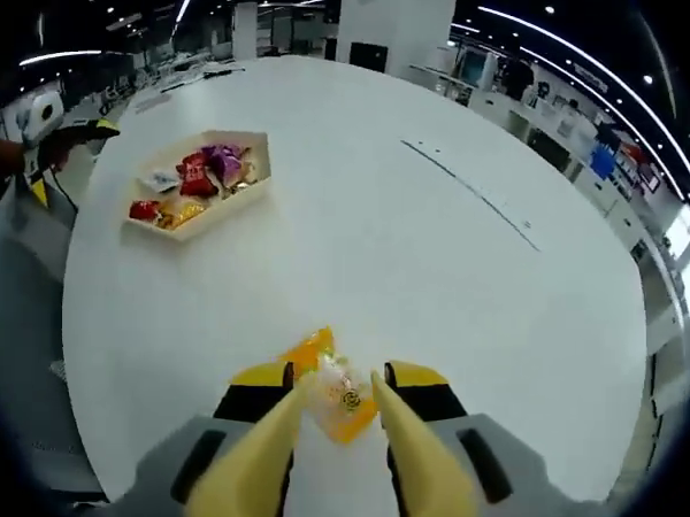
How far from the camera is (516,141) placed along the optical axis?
0.602m

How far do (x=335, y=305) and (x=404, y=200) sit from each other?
0.162 metres

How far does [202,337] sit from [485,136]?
2.465 feet

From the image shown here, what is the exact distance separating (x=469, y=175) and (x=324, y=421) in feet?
1.315

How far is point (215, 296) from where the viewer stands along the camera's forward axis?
17.8 centimetres

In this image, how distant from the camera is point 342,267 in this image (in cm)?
21.2

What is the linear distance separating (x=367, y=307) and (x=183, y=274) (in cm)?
16.7

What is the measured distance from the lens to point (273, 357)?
0.516ft

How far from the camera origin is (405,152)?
0.367 m

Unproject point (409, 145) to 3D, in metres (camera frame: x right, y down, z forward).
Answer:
(0.116, -0.202, 0.388)

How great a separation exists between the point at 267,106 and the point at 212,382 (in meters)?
0.544

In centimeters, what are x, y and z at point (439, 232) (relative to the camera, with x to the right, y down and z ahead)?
(10.6, -2.9, 25.6)

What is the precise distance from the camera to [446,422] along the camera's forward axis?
2.25 inches

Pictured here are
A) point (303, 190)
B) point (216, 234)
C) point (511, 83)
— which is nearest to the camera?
point (216, 234)

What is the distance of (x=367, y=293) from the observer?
0.653 ft

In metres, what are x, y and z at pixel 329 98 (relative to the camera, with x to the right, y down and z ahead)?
(-0.038, -0.411, 0.523)

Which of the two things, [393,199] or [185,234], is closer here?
[185,234]

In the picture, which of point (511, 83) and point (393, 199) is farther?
point (511, 83)

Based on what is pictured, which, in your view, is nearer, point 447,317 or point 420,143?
point 447,317

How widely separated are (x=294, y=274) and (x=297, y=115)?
37.9 centimetres

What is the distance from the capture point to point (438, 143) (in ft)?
1.373

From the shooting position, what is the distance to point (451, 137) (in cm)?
45.9

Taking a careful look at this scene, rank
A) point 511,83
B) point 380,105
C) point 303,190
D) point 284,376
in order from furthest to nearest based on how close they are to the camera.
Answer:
point 511,83 → point 380,105 → point 303,190 → point 284,376
